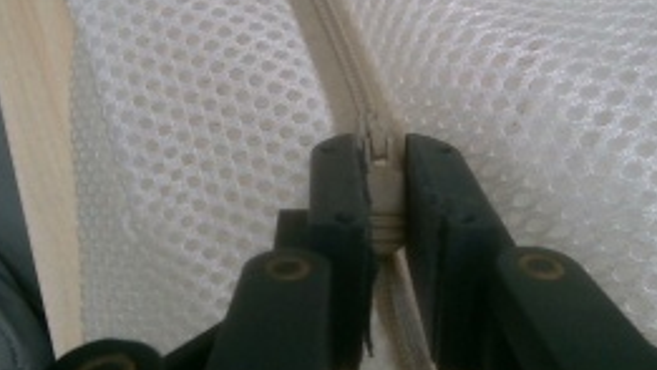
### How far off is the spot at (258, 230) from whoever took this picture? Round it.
4 inches

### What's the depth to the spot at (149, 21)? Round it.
4 inches

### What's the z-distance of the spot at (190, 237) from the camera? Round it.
4 inches

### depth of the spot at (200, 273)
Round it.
4 inches

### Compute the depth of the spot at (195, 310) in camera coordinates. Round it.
4 inches

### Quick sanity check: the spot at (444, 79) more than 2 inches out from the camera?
Yes

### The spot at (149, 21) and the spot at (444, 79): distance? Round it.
2 inches

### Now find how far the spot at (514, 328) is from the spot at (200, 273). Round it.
2 inches

